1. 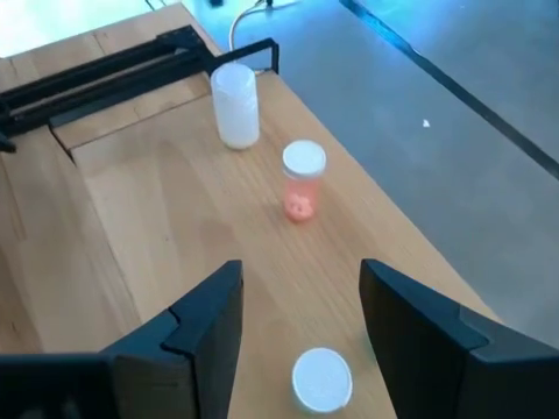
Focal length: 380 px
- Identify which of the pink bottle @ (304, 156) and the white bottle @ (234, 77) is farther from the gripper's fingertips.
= white bottle
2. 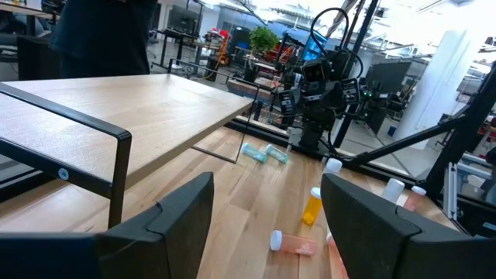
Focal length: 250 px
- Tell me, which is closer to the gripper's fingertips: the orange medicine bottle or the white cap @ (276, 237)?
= white cap
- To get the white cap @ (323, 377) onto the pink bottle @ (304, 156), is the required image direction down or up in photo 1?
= up
